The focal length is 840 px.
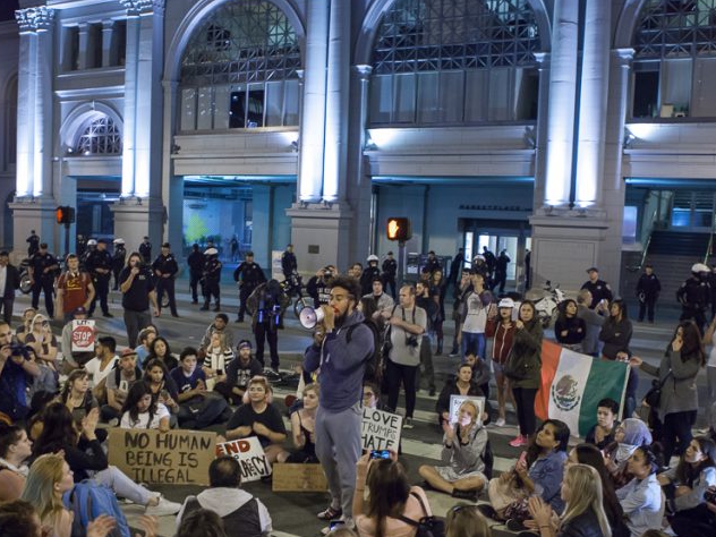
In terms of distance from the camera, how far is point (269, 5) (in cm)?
3066

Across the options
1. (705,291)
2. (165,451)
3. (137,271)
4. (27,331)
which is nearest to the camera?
(165,451)

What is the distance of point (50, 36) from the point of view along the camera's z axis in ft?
119

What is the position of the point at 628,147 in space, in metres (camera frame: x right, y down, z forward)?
(7.75, -3.45, 24.07)

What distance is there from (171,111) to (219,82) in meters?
2.36

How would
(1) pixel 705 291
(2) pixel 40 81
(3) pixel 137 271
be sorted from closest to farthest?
(3) pixel 137 271 < (1) pixel 705 291 < (2) pixel 40 81

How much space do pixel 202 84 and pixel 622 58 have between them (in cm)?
1619

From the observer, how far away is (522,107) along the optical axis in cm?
2626

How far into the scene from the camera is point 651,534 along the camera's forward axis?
4.58 metres

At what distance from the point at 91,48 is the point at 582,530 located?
34457 mm

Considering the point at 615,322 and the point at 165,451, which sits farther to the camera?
the point at 615,322

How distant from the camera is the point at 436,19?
89.6ft

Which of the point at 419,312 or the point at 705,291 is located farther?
the point at 705,291

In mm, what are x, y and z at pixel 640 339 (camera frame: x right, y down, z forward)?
(6833, 1714, 20094)

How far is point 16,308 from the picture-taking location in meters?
23.6

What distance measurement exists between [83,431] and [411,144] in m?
20.6

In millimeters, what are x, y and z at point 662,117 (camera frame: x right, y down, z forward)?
(8586, -4256, 23718)

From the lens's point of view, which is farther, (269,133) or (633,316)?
(269,133)

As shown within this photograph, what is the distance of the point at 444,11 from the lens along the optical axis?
27.1m

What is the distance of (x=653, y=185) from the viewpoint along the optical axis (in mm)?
28171

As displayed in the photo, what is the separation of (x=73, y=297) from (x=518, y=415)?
357 inches

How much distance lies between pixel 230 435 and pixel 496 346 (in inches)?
177

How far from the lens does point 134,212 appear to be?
1292 inches
